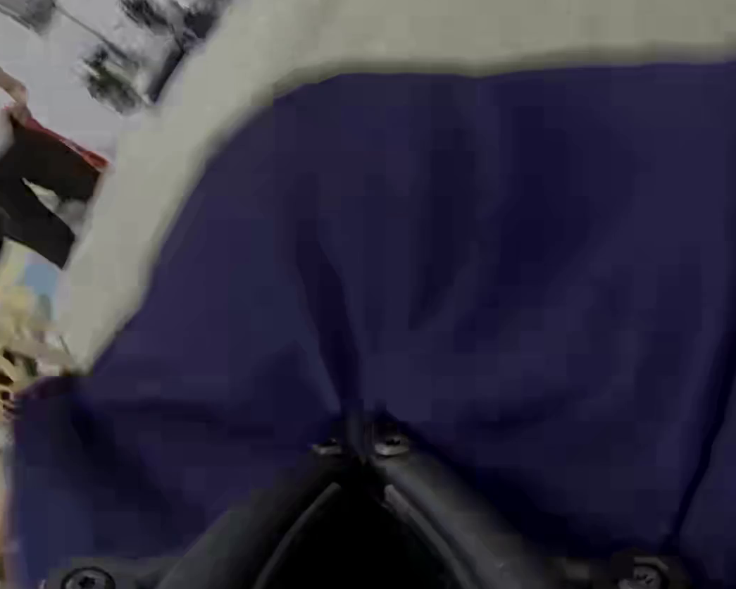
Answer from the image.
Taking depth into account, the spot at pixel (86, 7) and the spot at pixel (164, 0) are 1.09 m apart.
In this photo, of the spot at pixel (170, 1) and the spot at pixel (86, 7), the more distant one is the spot at pixel (170, 1).
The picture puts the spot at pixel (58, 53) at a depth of 3.06 m.
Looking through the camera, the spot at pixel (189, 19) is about 0.74 m away.
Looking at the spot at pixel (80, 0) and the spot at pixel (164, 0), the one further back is the spot at pixel (164, 0).
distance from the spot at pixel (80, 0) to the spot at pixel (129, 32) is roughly 1.46 m
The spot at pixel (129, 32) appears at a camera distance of 3.10 m.
